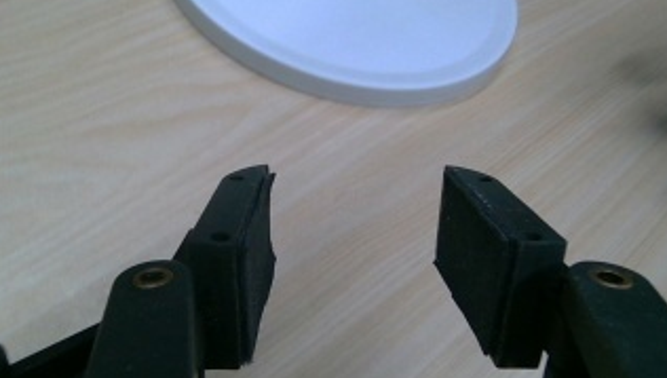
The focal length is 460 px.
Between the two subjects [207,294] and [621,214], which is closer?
[207,294]

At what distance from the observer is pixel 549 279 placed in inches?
3.08

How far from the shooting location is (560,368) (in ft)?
0.24

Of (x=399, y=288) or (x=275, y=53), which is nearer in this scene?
(x=399, y=288)

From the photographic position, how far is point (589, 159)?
0.799ft

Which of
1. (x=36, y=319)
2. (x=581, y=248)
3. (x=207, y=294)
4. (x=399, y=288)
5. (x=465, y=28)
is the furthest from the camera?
(x=465, y=28)

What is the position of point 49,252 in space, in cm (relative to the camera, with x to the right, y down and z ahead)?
(-9.7, 2.2, 15.4)

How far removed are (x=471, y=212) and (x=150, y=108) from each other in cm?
15.3

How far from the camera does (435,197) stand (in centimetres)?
20.5

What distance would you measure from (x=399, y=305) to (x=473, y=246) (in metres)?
0.09

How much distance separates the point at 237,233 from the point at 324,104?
0.15 metres

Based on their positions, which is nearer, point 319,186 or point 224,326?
point 224,326

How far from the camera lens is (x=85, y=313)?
0.482 feet

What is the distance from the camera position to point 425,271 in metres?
0.18

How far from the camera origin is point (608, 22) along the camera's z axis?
32.2 cm

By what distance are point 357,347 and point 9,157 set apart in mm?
147

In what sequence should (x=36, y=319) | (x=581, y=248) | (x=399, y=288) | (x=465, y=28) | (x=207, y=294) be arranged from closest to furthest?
(x=207, y=294) → (x=36, y=319) → (x=399, y=288) → (x=581, y=248) → (x=465, y=28)

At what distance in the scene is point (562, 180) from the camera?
0.756 feet

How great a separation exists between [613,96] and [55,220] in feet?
0.98

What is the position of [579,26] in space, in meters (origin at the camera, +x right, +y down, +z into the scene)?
(0.165, -0.109, 0.311)

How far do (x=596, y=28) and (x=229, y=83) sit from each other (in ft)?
0.83

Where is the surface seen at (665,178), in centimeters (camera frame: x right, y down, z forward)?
(18.1, -0.6, 25.0)

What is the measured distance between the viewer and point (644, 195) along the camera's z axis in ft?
0.79
